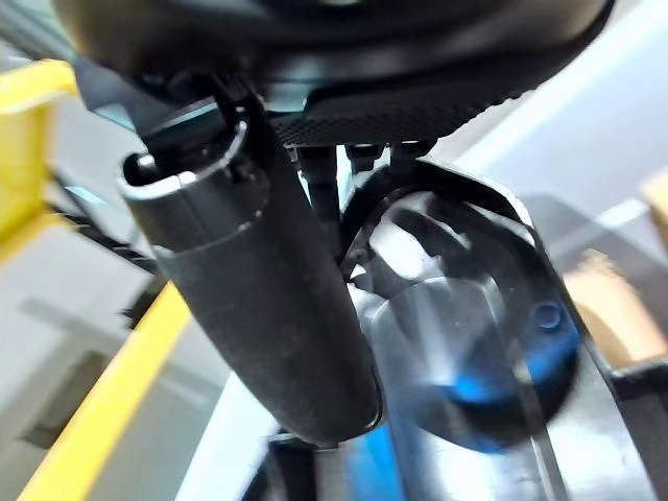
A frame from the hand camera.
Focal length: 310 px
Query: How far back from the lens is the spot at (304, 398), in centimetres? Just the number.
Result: 8.2
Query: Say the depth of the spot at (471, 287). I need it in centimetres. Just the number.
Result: 11.6
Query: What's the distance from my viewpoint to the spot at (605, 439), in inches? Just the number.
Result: 3.4
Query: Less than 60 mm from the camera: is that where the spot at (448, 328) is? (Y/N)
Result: N
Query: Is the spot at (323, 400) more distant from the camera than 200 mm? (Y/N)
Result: N
